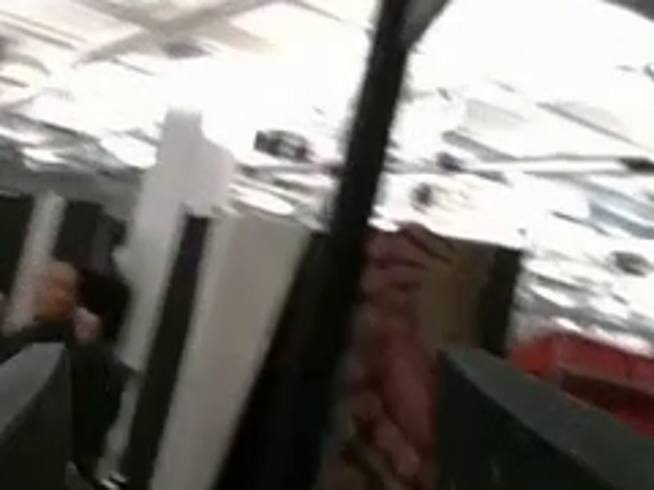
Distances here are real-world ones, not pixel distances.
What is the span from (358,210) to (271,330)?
272.4cm

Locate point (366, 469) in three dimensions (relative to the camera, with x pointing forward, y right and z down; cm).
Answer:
(300.7, 11.9, 74.8)

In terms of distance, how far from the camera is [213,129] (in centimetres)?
516.4

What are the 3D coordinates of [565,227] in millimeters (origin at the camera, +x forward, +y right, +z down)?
(4718, 1176, -92)

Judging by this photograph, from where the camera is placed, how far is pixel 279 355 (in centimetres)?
344.1

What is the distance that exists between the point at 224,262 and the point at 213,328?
0.275 m

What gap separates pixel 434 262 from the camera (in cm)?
297.2

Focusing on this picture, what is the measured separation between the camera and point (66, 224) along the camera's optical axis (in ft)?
17.770

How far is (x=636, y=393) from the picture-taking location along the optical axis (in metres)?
5.148

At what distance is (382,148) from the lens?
725mm

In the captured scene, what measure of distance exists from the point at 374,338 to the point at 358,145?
8.028 ft

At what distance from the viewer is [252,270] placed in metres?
3.537

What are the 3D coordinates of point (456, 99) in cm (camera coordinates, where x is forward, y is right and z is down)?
(451.4, 61.5, -72.2)

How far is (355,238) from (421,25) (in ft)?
0.582

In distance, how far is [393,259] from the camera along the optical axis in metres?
3.147

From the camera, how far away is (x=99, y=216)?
5474 mm
